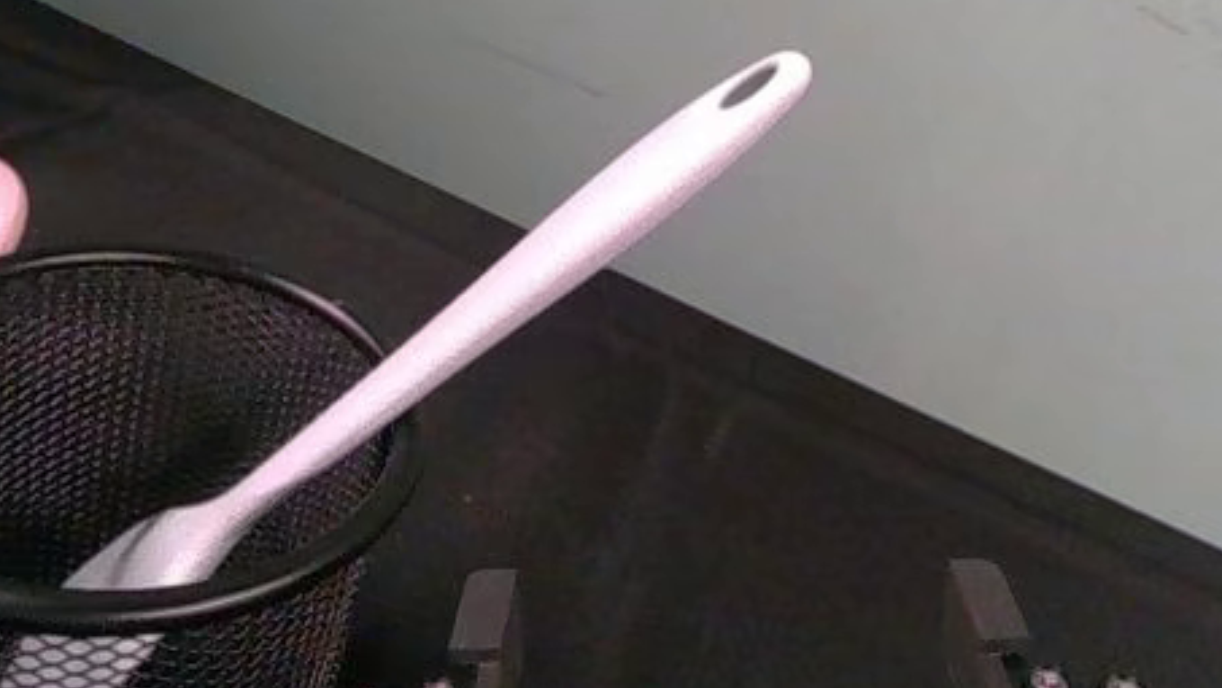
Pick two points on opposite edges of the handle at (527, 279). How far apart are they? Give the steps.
Real span ≈ 12.8 cm
Opposite edges: (236, 516), (802, 58)
Apparent span = √((802 − 236)² + (516 − 58)²) = 728 px
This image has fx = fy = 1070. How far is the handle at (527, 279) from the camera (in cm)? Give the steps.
Distance from the camera = focal length × real span ÷ apparent span = 1070 × 12.8 ÷ 728 = 18.8 cm
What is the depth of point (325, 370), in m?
0.214
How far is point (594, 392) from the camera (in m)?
0.383
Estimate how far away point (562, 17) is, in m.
0.756
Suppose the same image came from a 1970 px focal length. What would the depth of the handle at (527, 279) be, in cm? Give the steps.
Distance from the camera = focal length × real span ÷ apparent span = 1970 × 12.8 ÷ 728 = 34.6 cm
